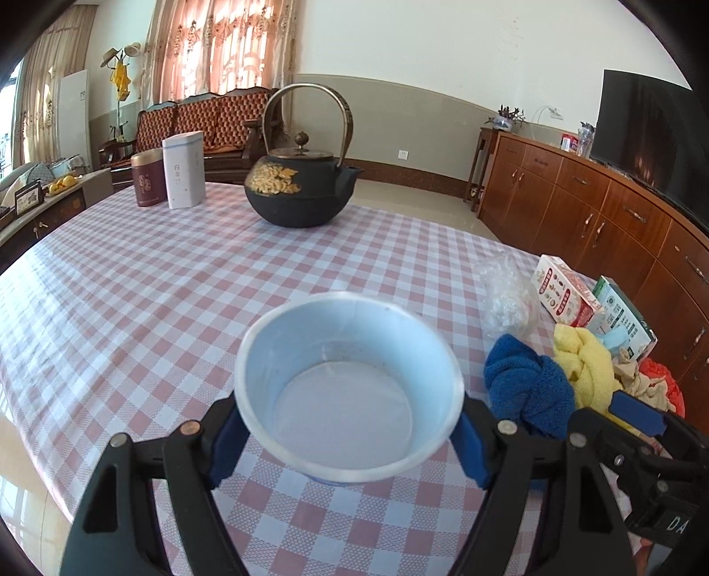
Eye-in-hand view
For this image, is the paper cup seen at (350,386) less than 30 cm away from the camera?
yes
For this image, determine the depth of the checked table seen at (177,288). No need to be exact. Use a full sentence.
In camera coordinates, the checked table seen at (177,288) has a depth of 22 cm.
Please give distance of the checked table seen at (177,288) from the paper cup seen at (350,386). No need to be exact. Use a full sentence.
Going straight from the checked table seen at (177,288) to the paper cup seen at (350,386) covers 20 cm.
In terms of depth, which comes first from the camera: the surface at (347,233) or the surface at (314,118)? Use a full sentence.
Comparing the surface at (347,233) and the surface at (314,118), the smaller distance from the camera belongs to the surface at (347,233).
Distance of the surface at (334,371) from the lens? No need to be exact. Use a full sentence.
As far as I can tell, the surface at (334,371) is 13 cm from the camera.
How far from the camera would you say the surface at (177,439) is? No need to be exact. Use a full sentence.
Relative to the camera, the surface at (177,439) sits at a depth of 6 cm.
